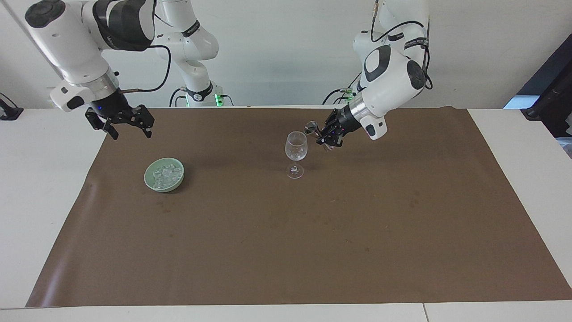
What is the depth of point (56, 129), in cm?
114.4
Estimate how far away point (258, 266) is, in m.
0.84
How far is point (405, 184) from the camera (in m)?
1.02
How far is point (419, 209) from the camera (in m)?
0.96
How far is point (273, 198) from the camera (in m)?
0.98
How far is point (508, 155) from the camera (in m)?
1.12
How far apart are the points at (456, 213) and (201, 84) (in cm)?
114.4
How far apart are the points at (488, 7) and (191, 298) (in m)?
2.03
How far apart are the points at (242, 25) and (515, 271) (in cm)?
163.2
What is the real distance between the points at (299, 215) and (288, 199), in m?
0.07
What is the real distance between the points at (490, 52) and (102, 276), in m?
2.34
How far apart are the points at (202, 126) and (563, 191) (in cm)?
143.4
